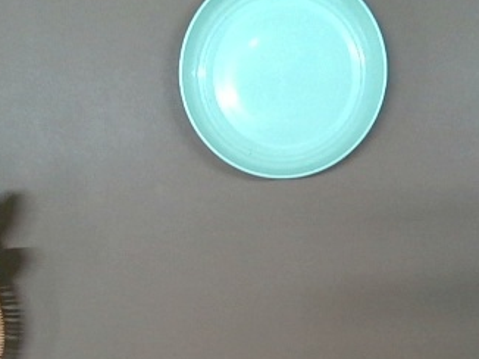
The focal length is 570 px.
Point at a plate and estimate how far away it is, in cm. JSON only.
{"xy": [282, 56], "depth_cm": 56.1}
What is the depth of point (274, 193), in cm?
58.8
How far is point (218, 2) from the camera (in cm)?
54.0
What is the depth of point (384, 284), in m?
0.604
